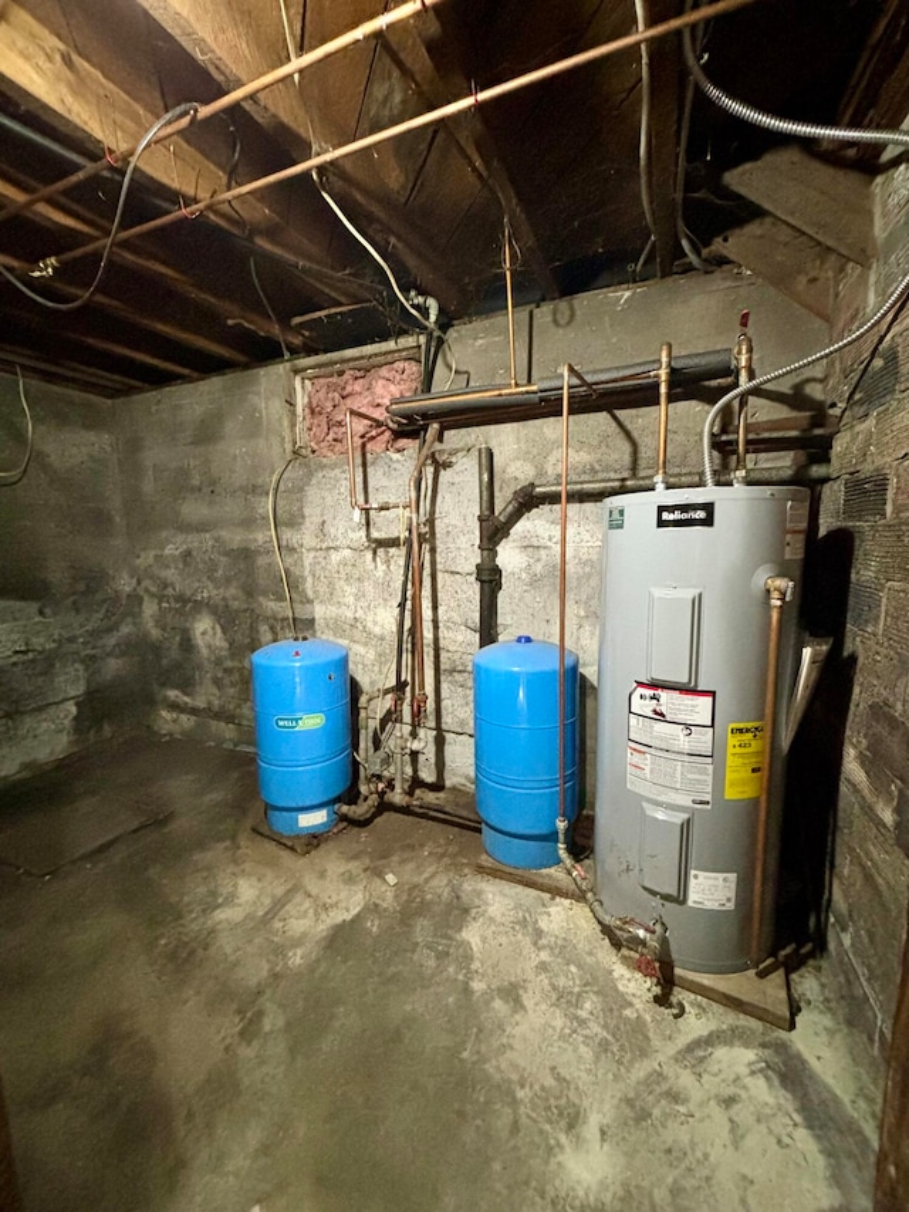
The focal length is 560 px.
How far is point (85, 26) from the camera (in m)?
1.351
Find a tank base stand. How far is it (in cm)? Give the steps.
Pixel: (521, 850)
Opposite edges: (483, 841), (557, 857)
Size in the image = sqrt((557 - 483)**2 + (857 - 841)**2) = 76 px
Actual size ~ 27.8 cm
Depth = focal length * actual size / size in the image = 560 * 27.8 / 76 = 204.8 cm
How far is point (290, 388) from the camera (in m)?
2.829
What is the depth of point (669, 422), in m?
2.086
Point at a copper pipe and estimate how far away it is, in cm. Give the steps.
Pixel: (563, 588)
Opposite edges: (563, 819), (567, 363)
Size in the image = sqrt((567 - 563)**2 + (819 - 363)**2) = 456 px
Actual size ~ 140.3 cm
Depth = focal length * actual size / size in the image = 560 * 140.3 / 456 = 172.3 cm
